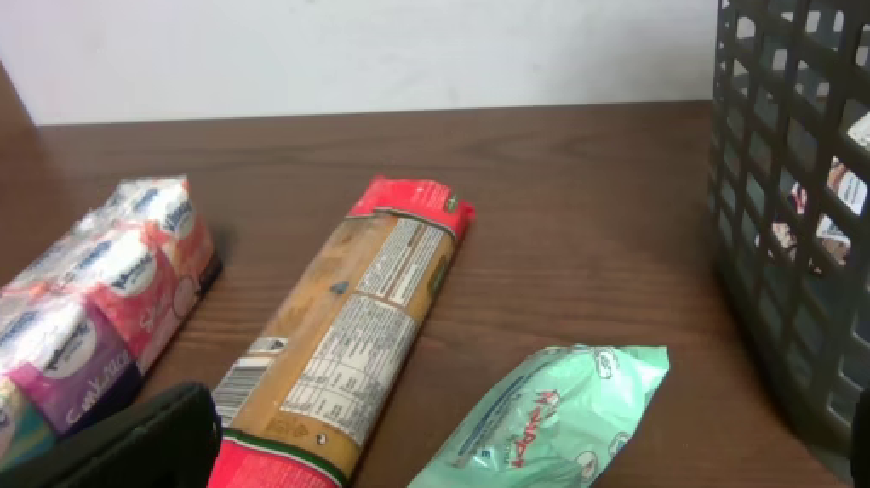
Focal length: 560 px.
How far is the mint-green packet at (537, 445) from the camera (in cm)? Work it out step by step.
Physical size ≈ 5.5 cm
Opposite edges: (482, 400), (587, 487)
Apparent size = √((587 − 482)² + (487 − 400)²) = 136 px
Depth = focal length × physical size ÷ apparent size = 560 × 5.5 ÷ 136 = 22.6 cm
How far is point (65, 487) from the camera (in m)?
0.062
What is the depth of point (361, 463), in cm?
26.9
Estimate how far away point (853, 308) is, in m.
0.195
